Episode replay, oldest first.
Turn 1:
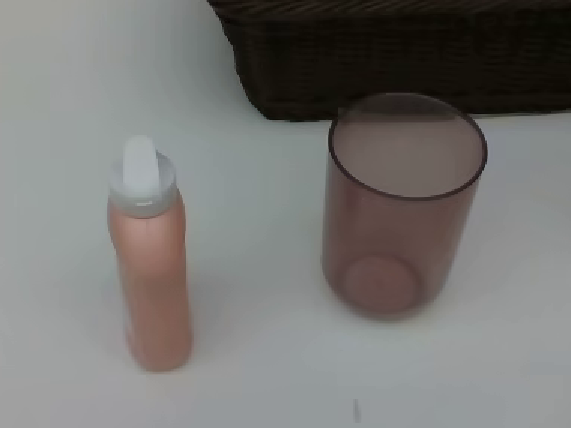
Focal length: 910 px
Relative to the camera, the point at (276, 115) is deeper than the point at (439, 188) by 0.111 m.
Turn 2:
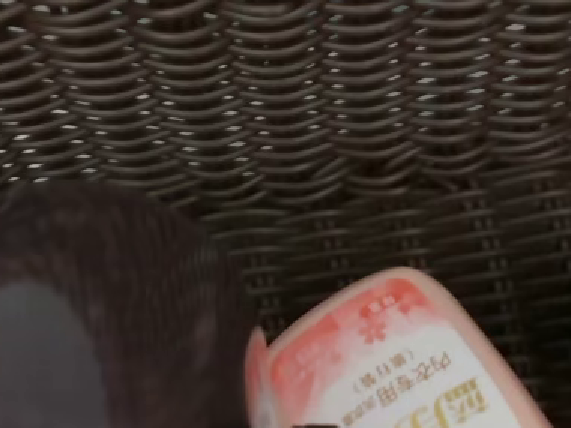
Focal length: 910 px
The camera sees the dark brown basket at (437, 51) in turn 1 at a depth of 0.509 m.
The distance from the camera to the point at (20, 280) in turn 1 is 0.470 m.
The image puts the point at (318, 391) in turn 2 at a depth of 0.201 m.
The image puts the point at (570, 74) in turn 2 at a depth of 0.234 m.
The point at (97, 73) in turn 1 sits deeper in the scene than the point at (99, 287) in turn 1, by 0.113 m.
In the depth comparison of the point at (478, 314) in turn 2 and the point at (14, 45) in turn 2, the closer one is the point at (14, 45) in turn 2.
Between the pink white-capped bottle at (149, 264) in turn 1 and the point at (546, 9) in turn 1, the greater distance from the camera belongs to the point at (546, 9) in turn 1.
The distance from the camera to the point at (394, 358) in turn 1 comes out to 0.448 m.
